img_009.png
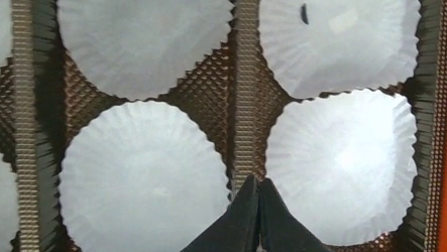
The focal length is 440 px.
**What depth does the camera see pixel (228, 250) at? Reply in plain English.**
87 millimeters, roughly.

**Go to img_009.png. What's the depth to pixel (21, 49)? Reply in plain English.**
I'd estimate 213 millimeters.

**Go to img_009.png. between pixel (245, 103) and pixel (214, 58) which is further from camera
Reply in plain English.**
I'd go with pixel (214, 58).

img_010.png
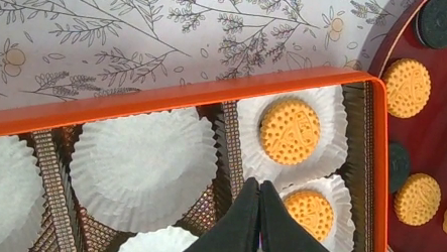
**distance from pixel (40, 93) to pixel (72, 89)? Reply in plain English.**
My estimate is 18 millimeters.

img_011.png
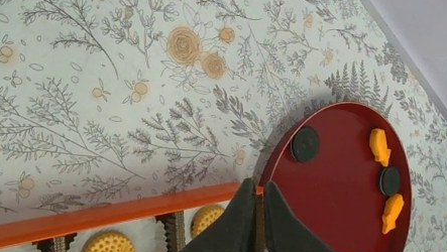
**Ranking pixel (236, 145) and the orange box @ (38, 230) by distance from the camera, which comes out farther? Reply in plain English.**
Pixel (236, 145) is further.

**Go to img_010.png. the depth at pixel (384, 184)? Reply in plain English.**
About 301 millimeters from the camera.

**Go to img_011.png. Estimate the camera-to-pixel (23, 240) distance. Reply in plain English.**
I'd estimate 328 millimeters.

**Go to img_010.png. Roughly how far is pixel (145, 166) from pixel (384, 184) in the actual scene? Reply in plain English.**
Just about 168 millimeters.

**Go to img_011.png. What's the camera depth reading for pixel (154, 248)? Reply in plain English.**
Looks like 426 millimeters.

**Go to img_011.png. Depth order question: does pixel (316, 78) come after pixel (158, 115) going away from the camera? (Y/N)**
Y

